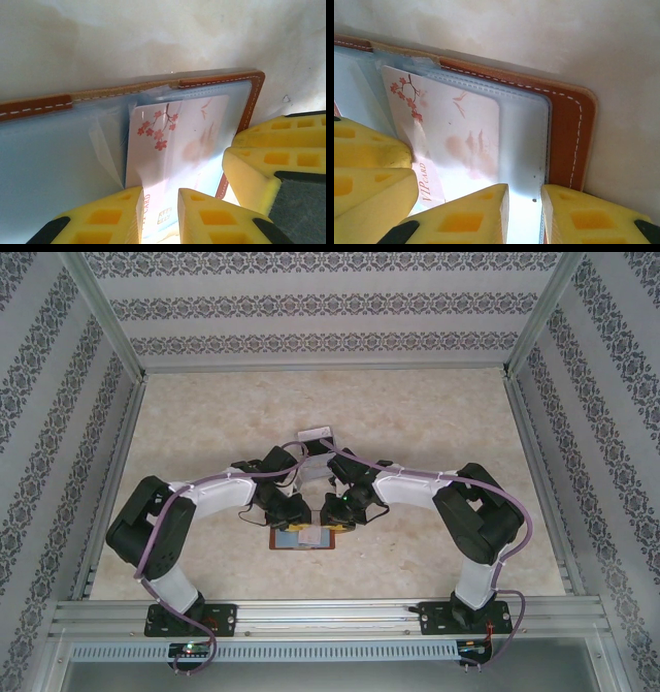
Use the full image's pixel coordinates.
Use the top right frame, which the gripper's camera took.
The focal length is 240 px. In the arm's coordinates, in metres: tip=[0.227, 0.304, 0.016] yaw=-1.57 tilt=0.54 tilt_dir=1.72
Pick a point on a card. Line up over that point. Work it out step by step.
Card: pixel (452, 131)
Where the gripper would land: (528, 194)
Gap right in the image ≈ -0.033 m
Gap up in the image ≈ 0.019 m
Image right, in the arm's axes = (cos(yaw), sin(yaw)) = (cos(-1.57), sin(-1.57)) = (0.001, -1.000)
Image up, in the arm's axes = (-sin(yaw), cos(yaw)) = (1.000, 0.001)
Move = gap right * image right + gap up * image up = -0.033 * (0.001, -1.000) + 0.019 * (1.000, 0.001) = (0.019, 0.033) m
Goal = tip + move = (0.227, 0.304) + (0.019, 0.033) = (0.246, 0.337) m
Length of the move = sqrt(0.019^2 + 0.033^2) = 0.038 m
Lined up before the move (within 0.02 m)? 0.038 >= 0.02, so no
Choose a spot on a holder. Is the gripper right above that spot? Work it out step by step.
Holder: pixel (566, 131)
Where the gripper would land: (528, 194)
Gap right in the image ≈ 0.012 m
Gap up in the image ≈ 0.032 m
Image right, in the arm's axes = (cos(yaw), sin(yaw)) = (cos(-1.57), sin(-1.57)) = (0.001, -1.000)
Image up, in the arm's axes = (-sin(yaw), cos(yaw)) = (1.000, 0.001)
Move = gap right * image right + gap up * image up = 0.012 * (0.001, -1.000) + 0.032 * (1.000, 0.001) = (0.032, -0.012) m
Goal = tip + move = (0.227, 0.304) + (0.032, -0.012) = (0.259, 0.292) m
Length of the move = sqrt(0.032^2 + (-0.012)^2) = 0.034 m
Lined up (within 0.02 m)? 0.034 >= 0.02, so no
